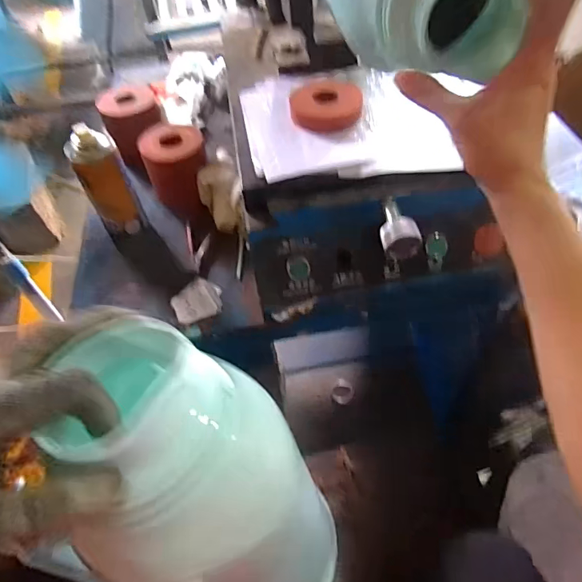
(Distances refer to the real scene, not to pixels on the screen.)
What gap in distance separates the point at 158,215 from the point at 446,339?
0.688 meters

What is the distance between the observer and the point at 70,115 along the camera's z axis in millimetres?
2407

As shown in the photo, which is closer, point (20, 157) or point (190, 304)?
point (190, 304)

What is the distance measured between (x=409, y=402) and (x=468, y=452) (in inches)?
6.62

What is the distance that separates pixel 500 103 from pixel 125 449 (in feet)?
0.977

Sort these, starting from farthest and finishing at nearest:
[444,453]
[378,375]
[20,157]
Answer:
[20,157]
[378,375]
[444,453]

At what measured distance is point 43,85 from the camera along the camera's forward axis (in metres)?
2.215

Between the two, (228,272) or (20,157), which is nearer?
(228,272)

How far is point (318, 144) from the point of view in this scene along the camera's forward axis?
575mm

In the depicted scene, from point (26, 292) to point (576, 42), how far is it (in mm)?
2567

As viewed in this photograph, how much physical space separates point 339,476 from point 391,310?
1.320 ft

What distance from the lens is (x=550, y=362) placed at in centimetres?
29.2

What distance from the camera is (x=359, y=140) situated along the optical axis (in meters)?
0.571

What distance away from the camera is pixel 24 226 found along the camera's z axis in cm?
159.3

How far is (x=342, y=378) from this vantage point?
1.257m

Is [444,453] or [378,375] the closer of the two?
[444,453]

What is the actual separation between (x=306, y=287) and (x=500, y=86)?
34.7 centimetres

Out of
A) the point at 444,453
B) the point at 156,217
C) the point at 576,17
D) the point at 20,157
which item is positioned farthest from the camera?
the point at 576,17

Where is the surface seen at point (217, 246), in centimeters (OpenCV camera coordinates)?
(-11.1, -6.9, 69.9)

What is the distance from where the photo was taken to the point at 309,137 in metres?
0.586

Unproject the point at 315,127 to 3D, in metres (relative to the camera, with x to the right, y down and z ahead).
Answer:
(0.033, -0.218, 0.593)

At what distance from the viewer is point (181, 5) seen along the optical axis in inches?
70.36

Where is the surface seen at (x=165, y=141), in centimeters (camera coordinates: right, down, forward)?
(-19.6, -23.8, 71.6)
